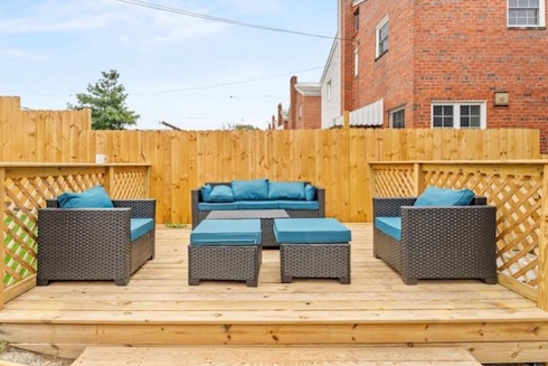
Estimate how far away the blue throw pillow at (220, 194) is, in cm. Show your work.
Endpoints: (206, 199), (234, 199)
Actual size: about 39.0 cm
Size in pixels = 234 - 206 = 28 px
Focal length: about 410 px
Depth = focal length * actual size / size in pixels = 410 * 39.0 / 28 = 571.1 cm
